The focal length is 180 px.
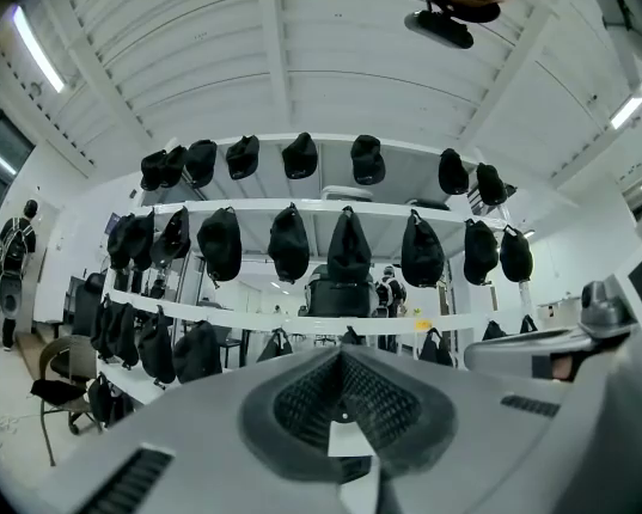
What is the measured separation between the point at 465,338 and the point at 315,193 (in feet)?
4.650

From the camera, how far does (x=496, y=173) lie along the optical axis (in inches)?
24.24

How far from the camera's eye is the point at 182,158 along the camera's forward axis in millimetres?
738

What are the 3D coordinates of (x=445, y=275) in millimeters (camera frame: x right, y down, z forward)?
(910, 137, 1144)

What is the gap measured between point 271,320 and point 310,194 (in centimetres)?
95.8

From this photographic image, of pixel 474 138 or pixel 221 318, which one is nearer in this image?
pixel 221 318

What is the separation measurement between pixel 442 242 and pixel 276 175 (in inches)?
41.41

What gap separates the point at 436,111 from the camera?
1.304 metres

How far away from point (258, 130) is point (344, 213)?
1.776m

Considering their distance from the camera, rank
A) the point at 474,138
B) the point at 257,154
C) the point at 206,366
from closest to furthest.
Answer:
the point at 206,366, the point at 257,154, the point at 474,138

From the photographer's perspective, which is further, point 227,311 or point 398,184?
point 398,184

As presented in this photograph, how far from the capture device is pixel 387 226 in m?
0.752

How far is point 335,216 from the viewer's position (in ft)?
2.221

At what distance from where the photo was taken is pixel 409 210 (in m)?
0.627

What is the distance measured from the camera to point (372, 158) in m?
0.648

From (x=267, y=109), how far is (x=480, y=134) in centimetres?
218.0

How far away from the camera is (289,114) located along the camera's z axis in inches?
56.00

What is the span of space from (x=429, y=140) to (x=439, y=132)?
144 millimetres

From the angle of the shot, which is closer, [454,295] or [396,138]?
[454,295]

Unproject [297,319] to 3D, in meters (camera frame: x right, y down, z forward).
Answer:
(-0.071, 0.183, 0.510)

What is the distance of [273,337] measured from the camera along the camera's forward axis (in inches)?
18.78

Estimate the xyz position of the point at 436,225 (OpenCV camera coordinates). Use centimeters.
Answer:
(49.1, -13.8, 67.2)

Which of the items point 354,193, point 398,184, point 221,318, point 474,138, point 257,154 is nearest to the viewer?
point 221,318
